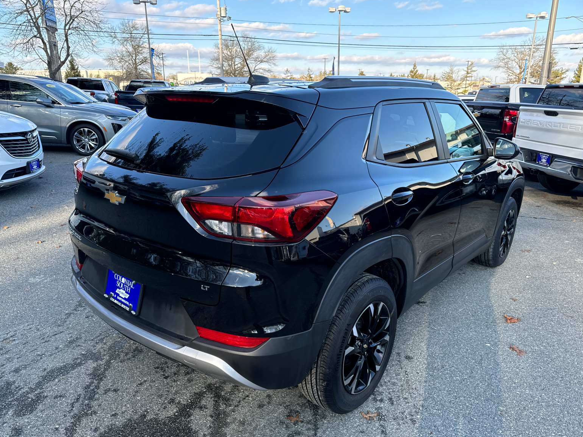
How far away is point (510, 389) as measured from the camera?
2.63m

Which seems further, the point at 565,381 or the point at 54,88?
the point at 54,88

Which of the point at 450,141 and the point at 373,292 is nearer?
the point at 373,292

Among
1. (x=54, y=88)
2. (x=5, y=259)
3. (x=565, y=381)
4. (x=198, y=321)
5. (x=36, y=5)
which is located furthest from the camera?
(x=36, y=5)

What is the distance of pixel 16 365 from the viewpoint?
2.70 m

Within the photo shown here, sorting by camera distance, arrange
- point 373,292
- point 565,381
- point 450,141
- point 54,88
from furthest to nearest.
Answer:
point 54,88, point 450,141, point 565,381, point 373,292

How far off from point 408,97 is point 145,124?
5.68ft

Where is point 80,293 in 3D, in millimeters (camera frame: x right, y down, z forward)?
(-1297, 463, 2544)

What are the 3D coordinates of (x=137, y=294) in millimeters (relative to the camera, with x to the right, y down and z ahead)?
(-802, 397, 2148)

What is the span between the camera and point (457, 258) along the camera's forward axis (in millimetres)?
3385

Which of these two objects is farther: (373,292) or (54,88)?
(54,88)

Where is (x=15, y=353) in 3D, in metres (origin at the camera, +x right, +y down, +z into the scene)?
(-1.90, 0.93, 2.83)

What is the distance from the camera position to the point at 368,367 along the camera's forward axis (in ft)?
8.12

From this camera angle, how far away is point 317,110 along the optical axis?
6.94 feet

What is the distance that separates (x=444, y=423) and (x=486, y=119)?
29.7ft

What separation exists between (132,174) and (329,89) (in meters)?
1.17

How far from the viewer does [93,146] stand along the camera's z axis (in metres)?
10.4

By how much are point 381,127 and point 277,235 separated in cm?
110

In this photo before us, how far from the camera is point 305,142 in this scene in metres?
2.00

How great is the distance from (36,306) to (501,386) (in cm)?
359

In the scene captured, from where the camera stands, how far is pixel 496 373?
2784 mm

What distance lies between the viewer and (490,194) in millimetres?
3695

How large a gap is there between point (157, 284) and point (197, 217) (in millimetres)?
442
